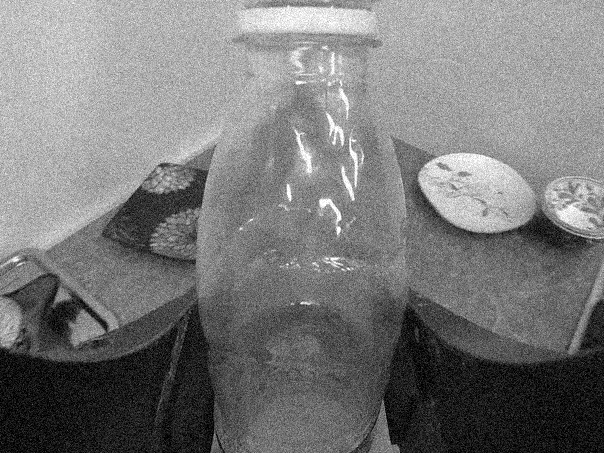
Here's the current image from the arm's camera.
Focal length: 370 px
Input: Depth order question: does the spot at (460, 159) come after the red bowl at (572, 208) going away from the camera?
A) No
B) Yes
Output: B
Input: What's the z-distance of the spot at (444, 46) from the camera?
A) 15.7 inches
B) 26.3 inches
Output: B
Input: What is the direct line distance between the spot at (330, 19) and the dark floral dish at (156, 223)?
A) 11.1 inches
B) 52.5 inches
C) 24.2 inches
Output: C
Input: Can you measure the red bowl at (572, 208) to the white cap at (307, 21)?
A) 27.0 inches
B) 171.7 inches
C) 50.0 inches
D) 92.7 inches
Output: A
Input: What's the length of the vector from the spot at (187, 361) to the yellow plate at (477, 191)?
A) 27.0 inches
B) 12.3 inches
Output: A
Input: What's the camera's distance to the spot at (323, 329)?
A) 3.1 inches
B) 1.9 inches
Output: A
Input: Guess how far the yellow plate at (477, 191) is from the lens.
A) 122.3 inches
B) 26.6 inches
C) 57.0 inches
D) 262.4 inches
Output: B
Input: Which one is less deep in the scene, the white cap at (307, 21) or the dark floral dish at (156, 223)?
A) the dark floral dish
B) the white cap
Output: B
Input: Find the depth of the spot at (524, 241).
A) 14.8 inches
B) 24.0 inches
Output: B
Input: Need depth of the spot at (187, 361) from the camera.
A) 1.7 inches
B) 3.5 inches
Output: B
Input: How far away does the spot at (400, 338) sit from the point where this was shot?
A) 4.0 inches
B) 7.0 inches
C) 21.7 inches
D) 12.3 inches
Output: A
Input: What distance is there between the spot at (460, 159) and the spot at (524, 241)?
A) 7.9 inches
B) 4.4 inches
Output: A
